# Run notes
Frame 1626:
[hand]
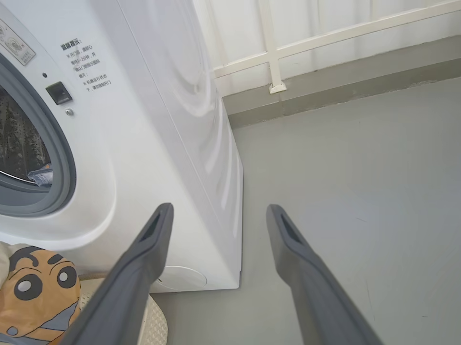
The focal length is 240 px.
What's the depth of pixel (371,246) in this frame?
approximately 42.5 centimeters
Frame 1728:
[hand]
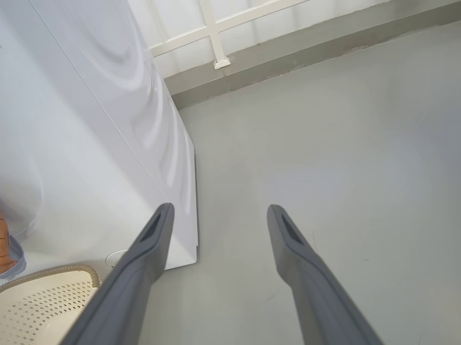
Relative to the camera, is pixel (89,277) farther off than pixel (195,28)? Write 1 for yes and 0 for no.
0
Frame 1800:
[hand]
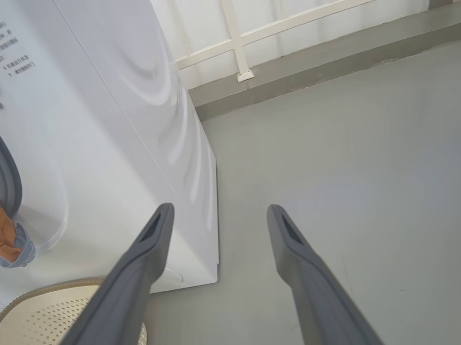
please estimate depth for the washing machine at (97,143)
approximately 20.9 centimeters
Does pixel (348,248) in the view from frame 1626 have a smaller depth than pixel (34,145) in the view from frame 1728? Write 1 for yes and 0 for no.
0
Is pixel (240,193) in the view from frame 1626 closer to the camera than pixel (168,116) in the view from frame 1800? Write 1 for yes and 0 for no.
0
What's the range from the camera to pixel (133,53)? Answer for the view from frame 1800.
approximately 28.9 centimeters
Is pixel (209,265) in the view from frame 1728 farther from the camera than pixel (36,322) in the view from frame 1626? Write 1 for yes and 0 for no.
1
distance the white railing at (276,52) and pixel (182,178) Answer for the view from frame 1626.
approximately 70.9 centimeters
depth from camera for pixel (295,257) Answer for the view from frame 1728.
approximately 7.9 centimeters
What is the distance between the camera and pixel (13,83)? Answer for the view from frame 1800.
approximately 17.0 centimeters
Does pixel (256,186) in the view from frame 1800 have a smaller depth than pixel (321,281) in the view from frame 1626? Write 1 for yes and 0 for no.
0
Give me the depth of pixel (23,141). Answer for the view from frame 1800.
approximately 21.8 centimeters
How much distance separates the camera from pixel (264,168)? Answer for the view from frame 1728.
approximately 54.0 centimeters
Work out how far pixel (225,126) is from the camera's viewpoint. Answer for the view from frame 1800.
approximately 76.0 centimeters
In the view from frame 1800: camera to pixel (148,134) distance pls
approximately 28.1 centimeters
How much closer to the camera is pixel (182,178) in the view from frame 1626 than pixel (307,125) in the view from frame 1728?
32.5 centimeters
